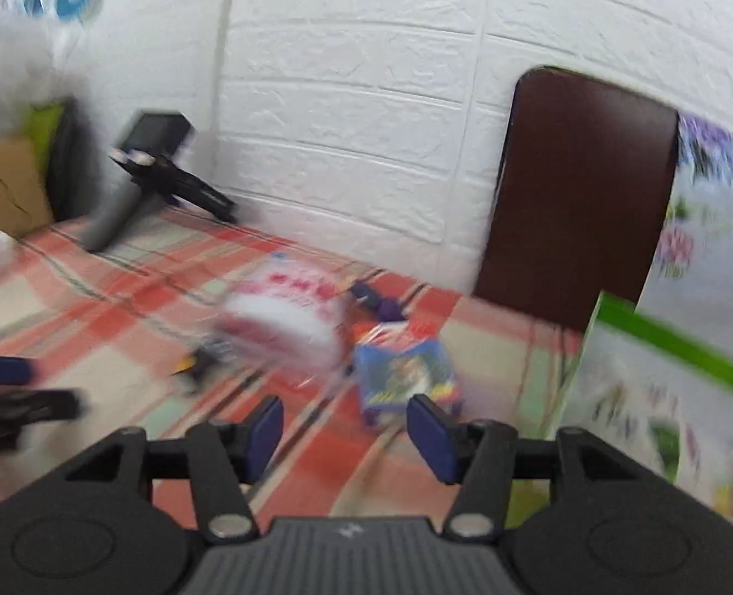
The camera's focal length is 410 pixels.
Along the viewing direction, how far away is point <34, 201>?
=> 45.2 centimetres
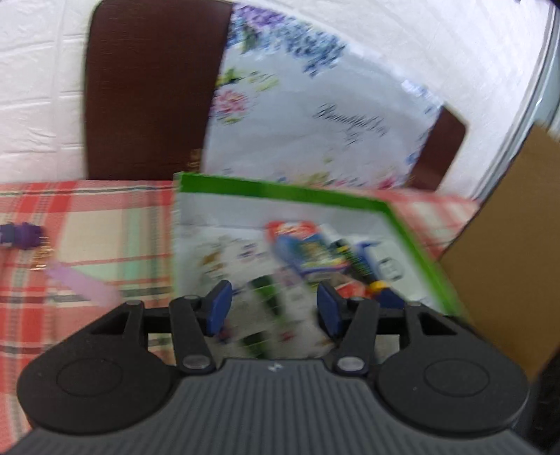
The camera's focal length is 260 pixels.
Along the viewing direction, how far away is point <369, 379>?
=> 5.6 centimetres
